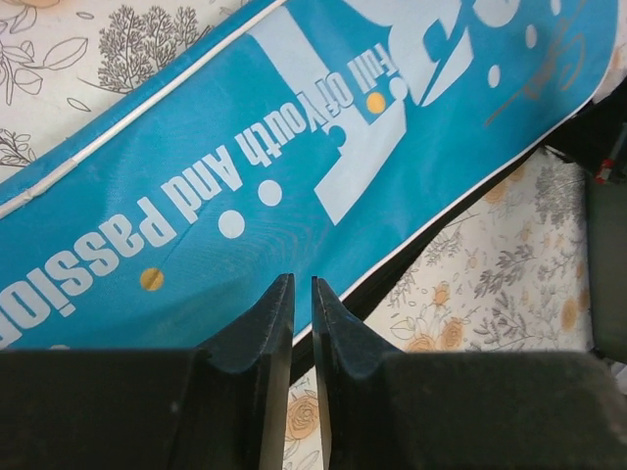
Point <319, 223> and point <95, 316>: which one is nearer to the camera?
point <95, 316>

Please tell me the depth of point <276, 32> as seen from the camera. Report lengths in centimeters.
19.1

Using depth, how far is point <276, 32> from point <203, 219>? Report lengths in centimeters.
10.1

